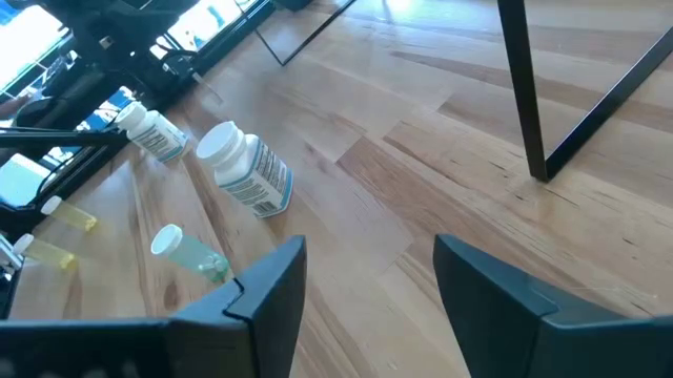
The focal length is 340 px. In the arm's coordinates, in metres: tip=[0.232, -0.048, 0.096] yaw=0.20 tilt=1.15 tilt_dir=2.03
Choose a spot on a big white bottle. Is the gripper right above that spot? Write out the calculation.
Big white bottle: pixel (253, 174)
Where the gripper would land: (465, 346)
Gap right in the picture: about -0.127 m
Gap up in the picture: about 0.136 m
Picture right, in the arm's axes = (cos(yaw), sin(yaw)) = (cos(0.20), sin(0.20)) = (0.980, 0.199)
Picture up, in the arm's axes = (-sin(yaw), cos(yaw)) = (-0.199, 0.980)
Move = gap right * picture right + gap up * picture up = -0.127 * (0.980, 0.199) + 0.136 * (-0.199, 0.980) = (-0.152, 0.108) m
Target = tip + move = (0.232, -0.048) + (-0.152, 0.108) = (0.080, 0.060) m
Length of the move = sqrt((-0.152)^2 + 0.108^2) = 0.186 m
Lined up (within 0.02 m)? 0.186 >= 0.02, so no
